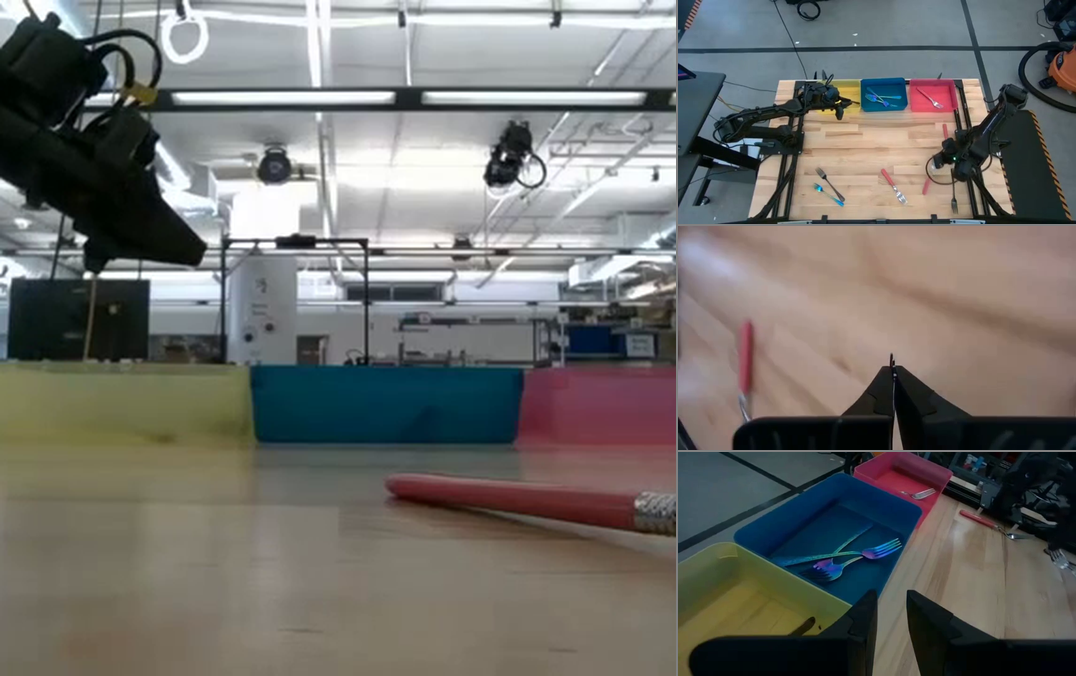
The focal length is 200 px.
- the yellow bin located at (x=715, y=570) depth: 0.229 m
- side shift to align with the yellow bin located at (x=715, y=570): left: 0.197 m
